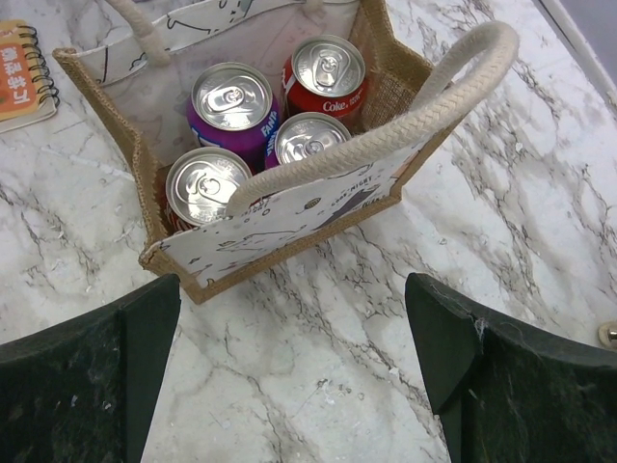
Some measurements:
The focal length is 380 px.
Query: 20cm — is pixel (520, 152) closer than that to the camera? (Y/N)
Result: N
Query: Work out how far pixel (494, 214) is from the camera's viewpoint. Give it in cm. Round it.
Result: 39cm
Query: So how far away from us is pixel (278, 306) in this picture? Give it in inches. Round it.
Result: 13in
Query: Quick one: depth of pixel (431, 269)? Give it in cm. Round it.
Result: 37cm
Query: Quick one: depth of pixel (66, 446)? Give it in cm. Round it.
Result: 8cm
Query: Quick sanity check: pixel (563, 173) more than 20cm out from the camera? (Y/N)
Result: Y
